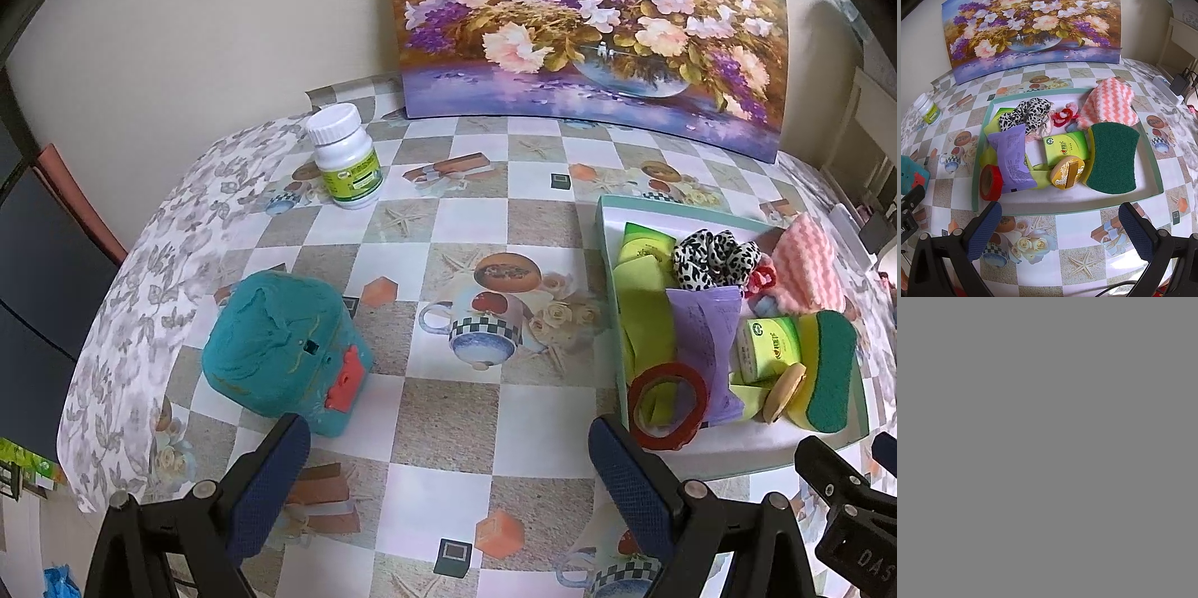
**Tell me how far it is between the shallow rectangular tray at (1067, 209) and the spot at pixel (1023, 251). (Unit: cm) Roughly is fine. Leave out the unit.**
9

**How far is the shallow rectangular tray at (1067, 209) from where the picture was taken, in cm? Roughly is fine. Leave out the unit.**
19

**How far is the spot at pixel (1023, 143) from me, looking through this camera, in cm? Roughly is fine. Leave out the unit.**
19

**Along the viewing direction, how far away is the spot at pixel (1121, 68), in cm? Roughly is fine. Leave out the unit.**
36

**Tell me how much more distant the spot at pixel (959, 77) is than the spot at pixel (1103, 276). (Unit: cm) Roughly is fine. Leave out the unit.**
26

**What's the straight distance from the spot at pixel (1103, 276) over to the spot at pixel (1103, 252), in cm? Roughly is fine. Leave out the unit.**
4

